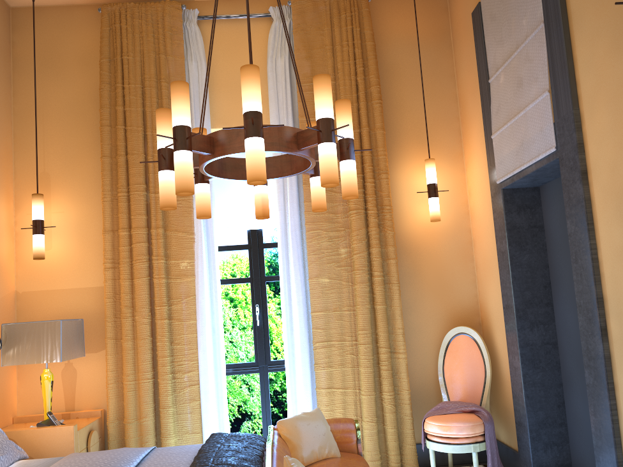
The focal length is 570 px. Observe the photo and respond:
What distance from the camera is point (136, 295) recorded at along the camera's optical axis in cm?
452

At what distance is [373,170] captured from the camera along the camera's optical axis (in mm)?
4810

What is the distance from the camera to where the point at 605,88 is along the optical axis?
9.61 feet

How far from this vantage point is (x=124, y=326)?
176 inches

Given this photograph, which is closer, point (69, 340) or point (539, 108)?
point (539, 108)

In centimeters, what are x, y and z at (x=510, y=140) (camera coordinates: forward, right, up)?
(397, 138, 65)

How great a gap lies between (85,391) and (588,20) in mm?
4400

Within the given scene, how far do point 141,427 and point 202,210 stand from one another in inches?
83.7

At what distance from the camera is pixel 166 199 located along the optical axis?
2.92 metres

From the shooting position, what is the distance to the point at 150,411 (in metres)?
4.40

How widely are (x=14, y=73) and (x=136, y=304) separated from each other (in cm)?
232

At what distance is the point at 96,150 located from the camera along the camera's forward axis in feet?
16.0

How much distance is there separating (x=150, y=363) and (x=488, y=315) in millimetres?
2785

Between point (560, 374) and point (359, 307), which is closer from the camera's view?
point (560, 374)

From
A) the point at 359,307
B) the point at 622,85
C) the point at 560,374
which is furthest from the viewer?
the point at 359,307

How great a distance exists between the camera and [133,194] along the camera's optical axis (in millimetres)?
4626

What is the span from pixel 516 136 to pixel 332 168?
1.82 meters

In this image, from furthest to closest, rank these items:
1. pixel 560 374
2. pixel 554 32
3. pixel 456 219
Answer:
pixel 456 219 > pixel 560 374 > pixel 554 32

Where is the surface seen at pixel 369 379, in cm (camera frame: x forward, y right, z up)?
(453, 46, -117)

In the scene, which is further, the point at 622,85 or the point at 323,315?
the point at 323,315

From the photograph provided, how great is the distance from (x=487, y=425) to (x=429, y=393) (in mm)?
718

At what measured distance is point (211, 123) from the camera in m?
4.97

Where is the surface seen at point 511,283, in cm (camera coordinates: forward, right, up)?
(411, 145, -36)
